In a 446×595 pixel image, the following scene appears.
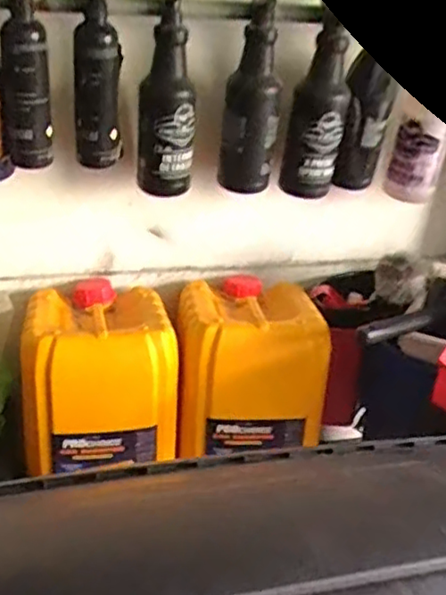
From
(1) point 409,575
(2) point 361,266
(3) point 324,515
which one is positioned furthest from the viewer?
(2) point 361,266

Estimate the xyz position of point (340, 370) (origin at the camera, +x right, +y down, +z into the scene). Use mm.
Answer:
(204, 128, 1144)

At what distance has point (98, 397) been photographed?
0.957 metres

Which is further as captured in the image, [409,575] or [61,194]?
[61,194]

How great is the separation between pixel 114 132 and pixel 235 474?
546 mm

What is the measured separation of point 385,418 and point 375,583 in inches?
35.54

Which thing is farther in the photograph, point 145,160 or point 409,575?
point 145,160

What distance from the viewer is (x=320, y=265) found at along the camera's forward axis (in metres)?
1.283

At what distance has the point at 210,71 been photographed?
1.030m

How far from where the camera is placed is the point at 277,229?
4.076ft

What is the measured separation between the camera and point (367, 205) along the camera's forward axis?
1.244m

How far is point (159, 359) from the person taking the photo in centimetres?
97.5

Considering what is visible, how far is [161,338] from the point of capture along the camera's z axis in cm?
96.6

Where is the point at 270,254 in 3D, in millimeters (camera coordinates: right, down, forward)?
(92, -82, 1275)

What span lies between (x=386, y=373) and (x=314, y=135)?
51.1 cm

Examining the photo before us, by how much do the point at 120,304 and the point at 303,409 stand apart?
1.126 ft

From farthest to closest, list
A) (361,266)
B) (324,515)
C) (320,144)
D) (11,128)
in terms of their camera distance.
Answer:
(361,266), (320,144), (11,128), (324,515)

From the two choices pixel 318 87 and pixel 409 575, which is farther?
pixel 318 87

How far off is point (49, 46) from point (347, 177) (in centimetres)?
48.3

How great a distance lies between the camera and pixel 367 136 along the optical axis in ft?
3.399

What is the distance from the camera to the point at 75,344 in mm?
928

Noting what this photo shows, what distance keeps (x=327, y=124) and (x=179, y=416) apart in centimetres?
49.8

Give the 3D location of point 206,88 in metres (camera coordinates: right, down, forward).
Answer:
(-0.026, -0.327, 1.040)
